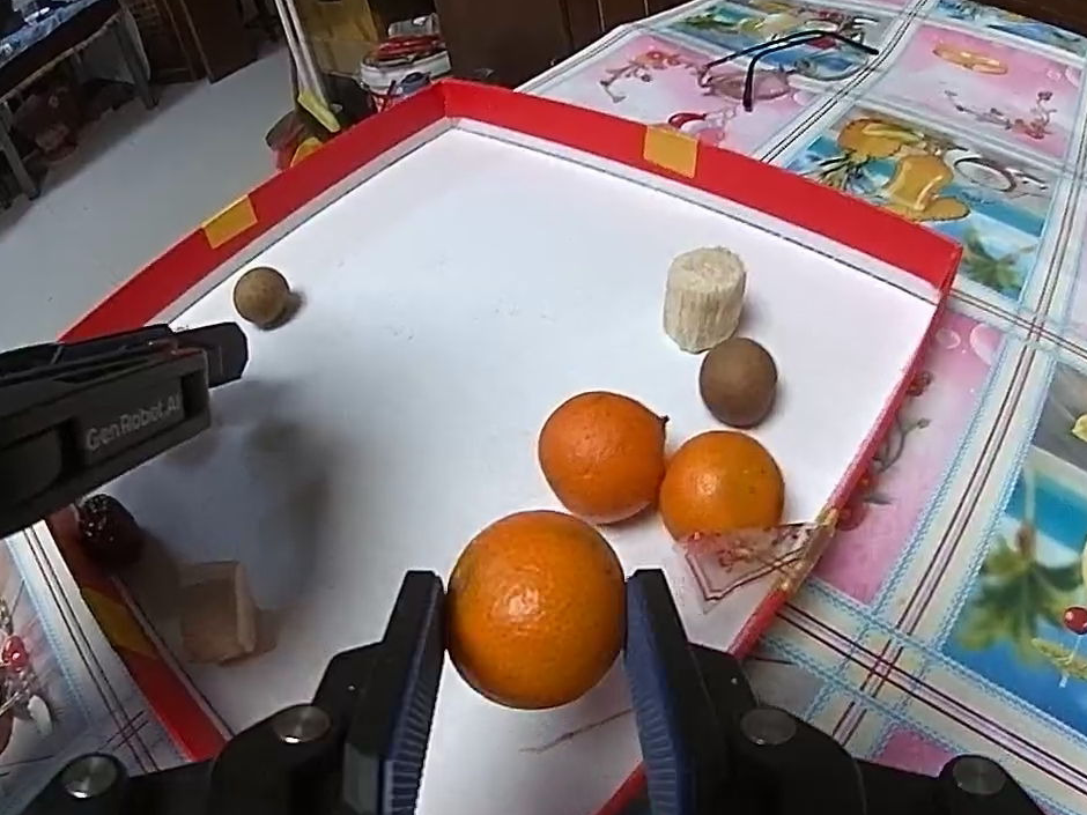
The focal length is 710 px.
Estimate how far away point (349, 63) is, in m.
2.019
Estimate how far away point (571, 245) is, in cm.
26.6
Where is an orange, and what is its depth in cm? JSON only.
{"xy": [533, 593], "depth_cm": 10.7}
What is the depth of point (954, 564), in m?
0.164
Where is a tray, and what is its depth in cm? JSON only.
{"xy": [475, 249], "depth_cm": 27.2}
